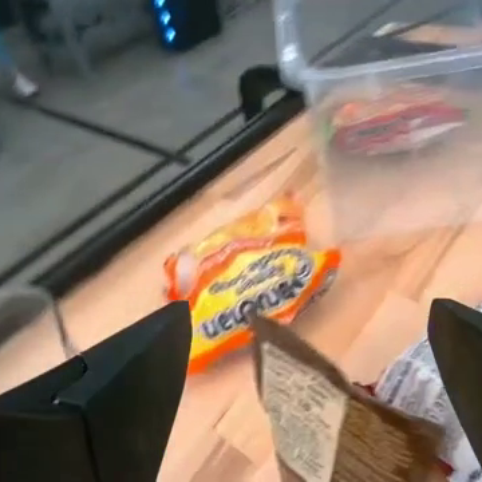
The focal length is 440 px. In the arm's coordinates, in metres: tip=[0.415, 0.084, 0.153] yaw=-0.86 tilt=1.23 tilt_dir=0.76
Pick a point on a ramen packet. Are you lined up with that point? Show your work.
Ramen packet: at (249, 272)
Where the gripper would land if lowered straight down: (337, 463)
Offset right in the image ≈ -0.045 m
Offset up in the image ≈ 0.138 m
Image right, in the arm's axes = (cos(yaw), sin(yaw)) = (cos(-0.86), sin(-0.86)) = (0.652, -0.758)
Image up, in the arm's axes = (-sin(yaw), cos(yaw)) = (0.758, 0.652)
Move = offset right · image right + offset up · image up = -0.045 · (0.652, -0.758) + 0.138 · (0.758, 0.652) = (0.075, 0.124) m
Goal = tip + move = (0.415, 0.084) + (0.075, 0.124) = (0.490, 0.208) m
Length of the move = √(0.075² + 0.124²) = 0.145 m
Lined up (within 0.02 m)? 0.145 ≥ 0.02, so no
